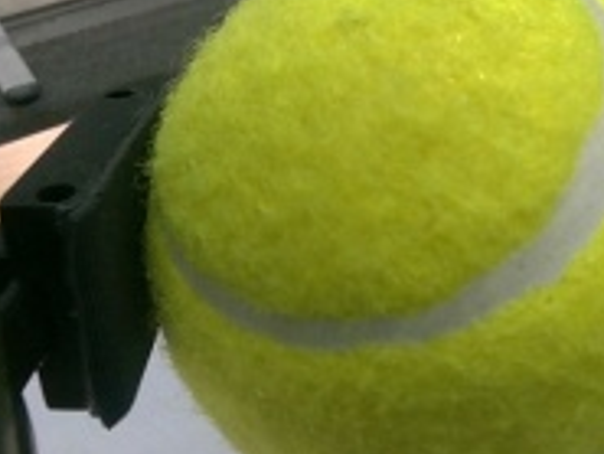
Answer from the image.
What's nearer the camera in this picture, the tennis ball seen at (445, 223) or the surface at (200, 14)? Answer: the tennis ball seen at (445, 223)
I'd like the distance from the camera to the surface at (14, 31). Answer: 173.5 cm
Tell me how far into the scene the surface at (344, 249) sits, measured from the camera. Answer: 6.3 cm
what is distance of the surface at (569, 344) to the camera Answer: 5.9 cm
